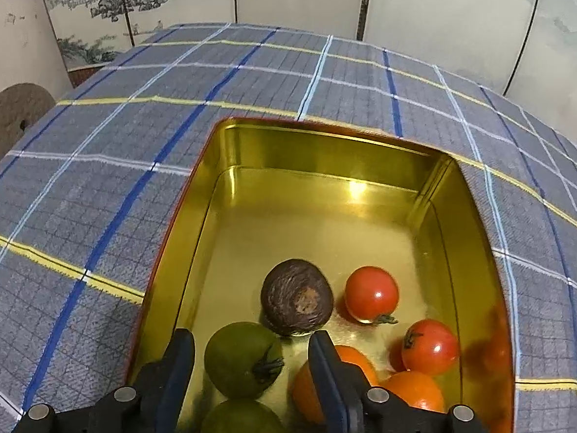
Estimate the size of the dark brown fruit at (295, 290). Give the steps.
Actual span: about 3.8 cm
Edges: (290, 259), (302, 333)
Apparent span = sqrt((302 - 290)^2 + (333 - 259)^2) = 75 px
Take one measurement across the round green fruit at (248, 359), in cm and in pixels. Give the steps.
Actual span: about 3.5 cm
Edges: (204, 359), (282, 359)
Apparent span = 282 - 204 = 78 px
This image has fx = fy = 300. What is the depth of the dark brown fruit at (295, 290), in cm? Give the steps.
Depth = focal length * actual span / apparent span = 300 * 3.8 / 75 = 15.2 cm
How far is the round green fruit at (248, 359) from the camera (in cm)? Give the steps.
Depth = focal length * actual span / apparent span = 300 * 3.5 / 78 = 13.5 cm
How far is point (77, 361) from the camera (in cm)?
15.3
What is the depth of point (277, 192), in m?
0.214
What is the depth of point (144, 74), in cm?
34.8
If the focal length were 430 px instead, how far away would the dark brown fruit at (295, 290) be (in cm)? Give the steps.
Depth = focal length * actual span / apparent span = 430 * 3.8 / 75 = 21.8 cm
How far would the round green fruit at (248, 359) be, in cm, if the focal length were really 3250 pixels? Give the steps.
Depth = focal length * actual span / apparent span = 3250 * 3.5 / 78 = 145.8 cm
